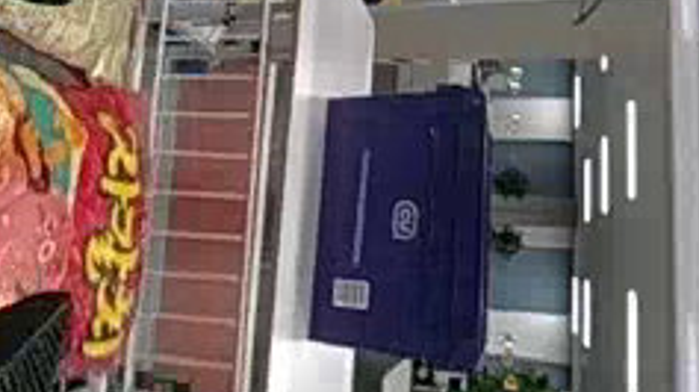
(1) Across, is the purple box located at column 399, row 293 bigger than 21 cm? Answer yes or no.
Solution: Yes.
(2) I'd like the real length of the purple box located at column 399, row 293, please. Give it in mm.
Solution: I make the purple box located at column 399, row 293 about 491 mm.
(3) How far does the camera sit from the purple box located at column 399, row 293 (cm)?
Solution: Somewhere near 119.9 cm.
